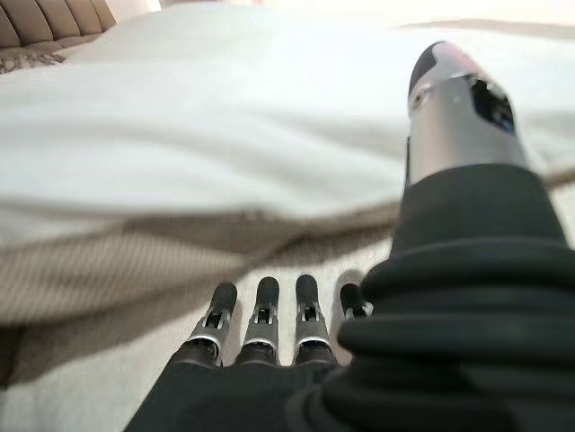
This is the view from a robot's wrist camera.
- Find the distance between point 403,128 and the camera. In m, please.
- About 0.152 m
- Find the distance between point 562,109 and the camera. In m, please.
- About 0.181 m
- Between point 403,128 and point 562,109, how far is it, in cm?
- About 12.4 cm
